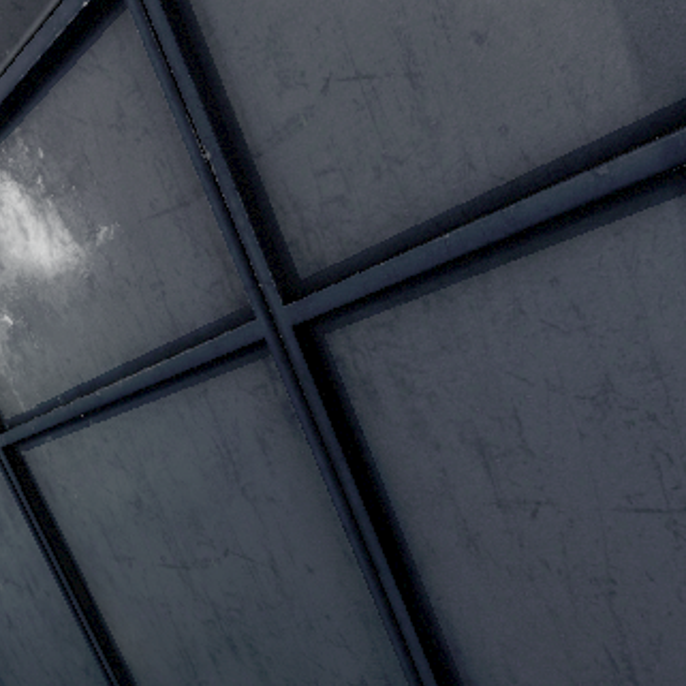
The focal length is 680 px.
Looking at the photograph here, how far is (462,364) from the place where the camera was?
1714 mm

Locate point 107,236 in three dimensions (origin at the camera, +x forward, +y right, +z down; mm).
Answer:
(2450, -773, -339)

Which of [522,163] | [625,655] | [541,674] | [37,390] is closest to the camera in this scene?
[522,163]

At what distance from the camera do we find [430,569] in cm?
195

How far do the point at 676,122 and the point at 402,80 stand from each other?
619mm

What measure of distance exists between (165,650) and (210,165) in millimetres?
2176

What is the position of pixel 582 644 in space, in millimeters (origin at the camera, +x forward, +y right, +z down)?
(1689, 641, 806)

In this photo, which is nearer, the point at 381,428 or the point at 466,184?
the point at 466,184

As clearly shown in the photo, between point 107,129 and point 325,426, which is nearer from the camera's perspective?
point 325,426

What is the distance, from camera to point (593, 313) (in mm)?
1477

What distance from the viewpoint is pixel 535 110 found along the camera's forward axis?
1.46 m

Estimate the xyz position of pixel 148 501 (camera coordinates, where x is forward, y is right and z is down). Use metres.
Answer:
(2.76, -0.77, 0.64)

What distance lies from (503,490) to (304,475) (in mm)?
701

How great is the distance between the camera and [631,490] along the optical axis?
151 cm

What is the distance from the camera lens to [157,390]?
252cm

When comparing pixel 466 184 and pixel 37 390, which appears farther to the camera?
pixel 37 390

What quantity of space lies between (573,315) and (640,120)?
0.41m

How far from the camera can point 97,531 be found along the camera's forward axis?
10.1 feet

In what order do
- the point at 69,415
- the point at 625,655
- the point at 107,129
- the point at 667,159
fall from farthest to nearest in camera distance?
the point at 69,415 → the point at 107,129 → the point at 625,655 → the point at 667,159

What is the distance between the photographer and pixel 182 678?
301cm

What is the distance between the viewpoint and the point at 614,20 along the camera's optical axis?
4.37 ft

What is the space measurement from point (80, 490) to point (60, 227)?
116cm

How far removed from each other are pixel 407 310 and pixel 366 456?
48cm
